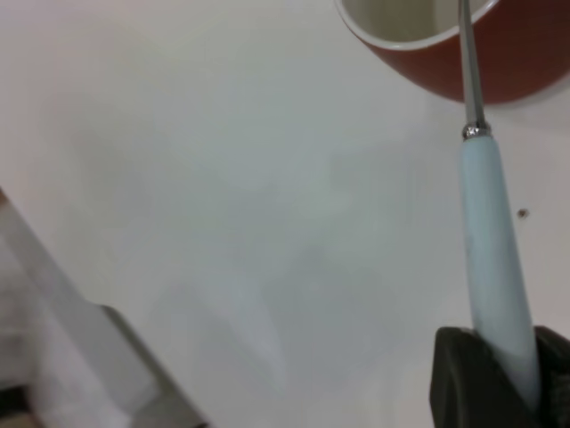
The red cup seen at (508, 75) sits deeper in the scene than the handle seen at (490, 242), by 3.3 inches.
Taking depth into account, the handle seen at (490, 242) and the red cup seen at (508, 75) are 4.3 inches apart.
In this image, the depth of pixel (308, 97) is roughly 12.8 inches.
